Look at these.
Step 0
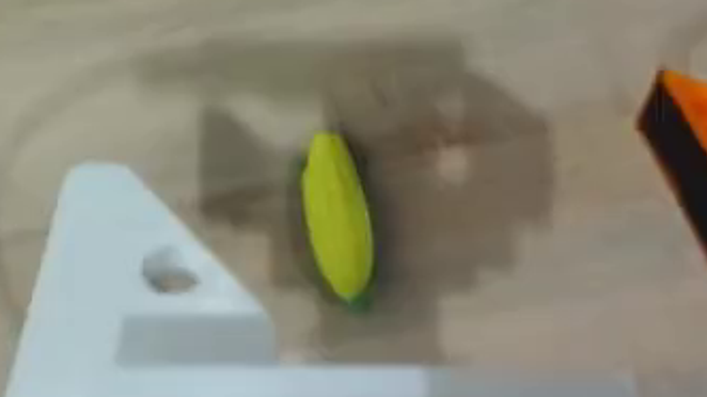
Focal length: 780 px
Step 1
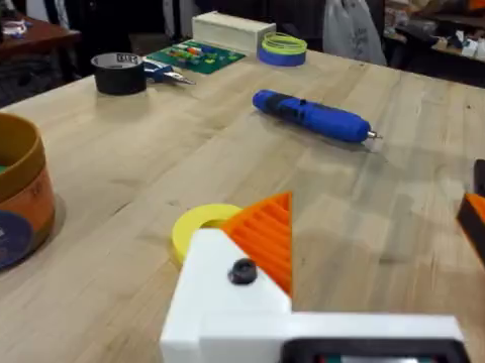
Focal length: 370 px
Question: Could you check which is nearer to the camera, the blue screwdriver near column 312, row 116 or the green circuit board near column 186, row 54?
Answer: blue screwdriver

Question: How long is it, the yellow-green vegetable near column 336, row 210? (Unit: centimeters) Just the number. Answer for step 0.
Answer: 8.8

